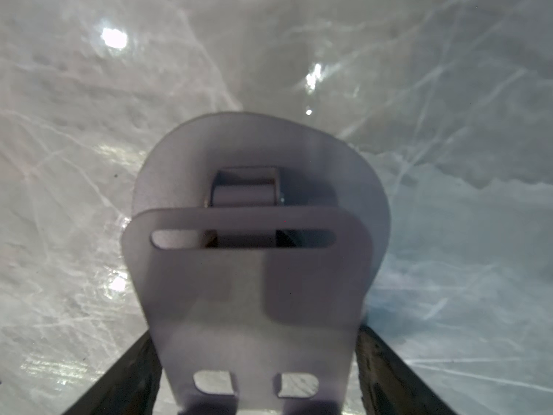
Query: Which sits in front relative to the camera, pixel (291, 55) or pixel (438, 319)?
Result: pixel (291, 55)
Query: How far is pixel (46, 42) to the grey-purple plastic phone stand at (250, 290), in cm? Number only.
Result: 8.0
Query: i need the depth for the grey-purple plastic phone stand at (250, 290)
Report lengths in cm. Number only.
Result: 6.4
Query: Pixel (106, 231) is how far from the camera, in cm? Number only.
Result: 8.2
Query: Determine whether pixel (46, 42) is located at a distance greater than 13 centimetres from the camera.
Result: No.
